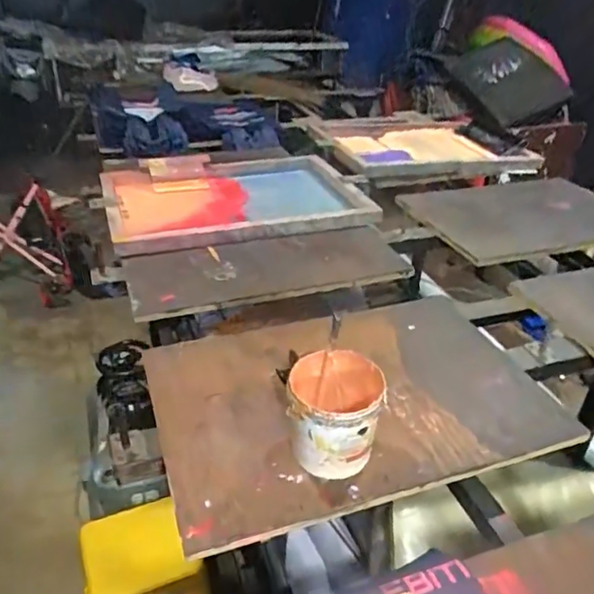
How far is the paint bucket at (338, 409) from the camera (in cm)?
73.0
